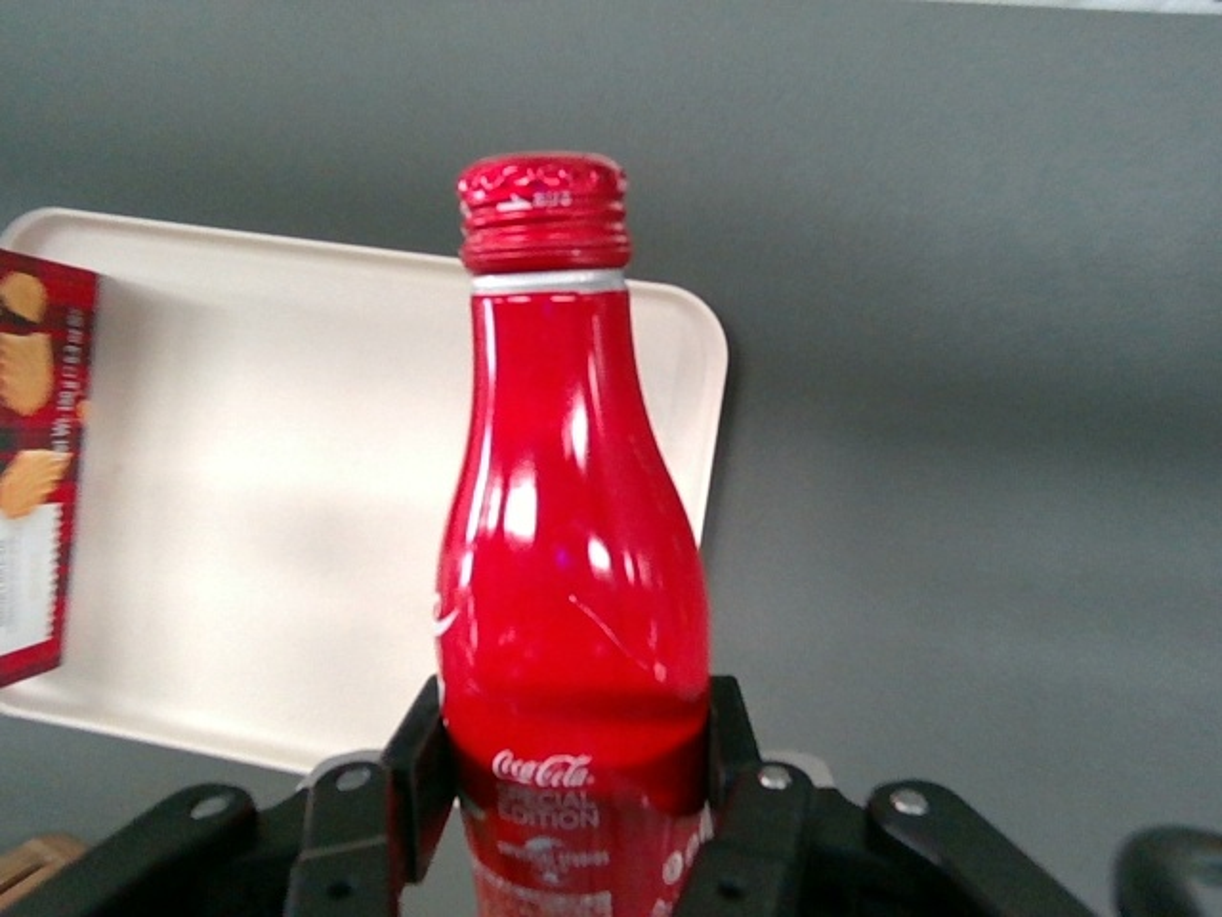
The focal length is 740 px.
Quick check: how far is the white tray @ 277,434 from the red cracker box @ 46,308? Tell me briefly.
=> About 13 centimetres.
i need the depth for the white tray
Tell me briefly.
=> Somewhere near 38 centimetres.
